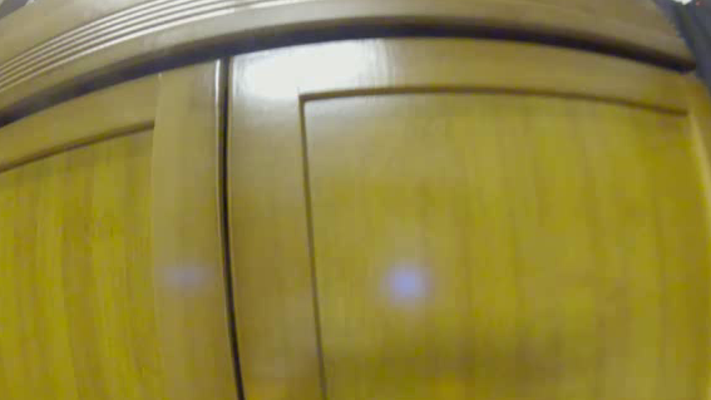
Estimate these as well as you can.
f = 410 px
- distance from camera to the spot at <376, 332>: 147 millimetres
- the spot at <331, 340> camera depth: 146 millimetres
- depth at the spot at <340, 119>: 171 millimetres
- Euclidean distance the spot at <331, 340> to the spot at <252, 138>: 102 millimetres
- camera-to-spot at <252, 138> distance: 169 millimetres
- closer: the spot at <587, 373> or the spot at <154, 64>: the spot at <587, 373>
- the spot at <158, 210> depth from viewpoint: 163 millimetres
